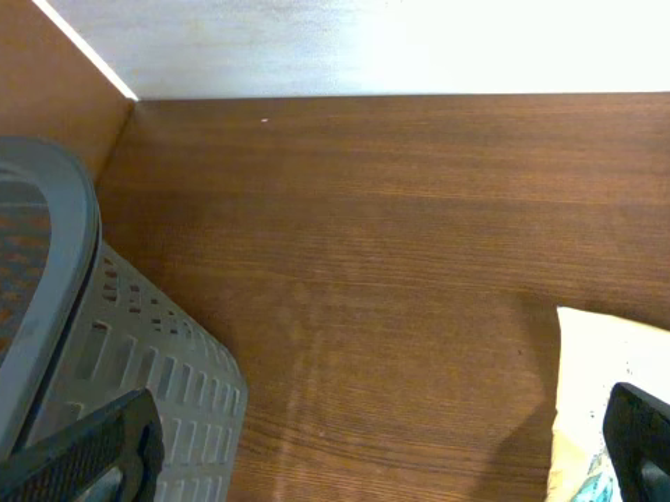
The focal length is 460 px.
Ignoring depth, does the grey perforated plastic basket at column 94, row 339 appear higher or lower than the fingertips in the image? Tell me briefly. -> In the image, the grey perforated plastic basket at column 94, row 339 appears higher than the fingertips.
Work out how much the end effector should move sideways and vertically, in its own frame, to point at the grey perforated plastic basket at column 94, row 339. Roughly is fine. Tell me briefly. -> Go 14 cm to the left and 6 cm down.
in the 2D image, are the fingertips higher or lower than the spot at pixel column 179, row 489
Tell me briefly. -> The fingertips are higher in the 2D image.
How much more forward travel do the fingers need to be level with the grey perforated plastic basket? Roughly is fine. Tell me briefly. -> Estimated 10 cm.
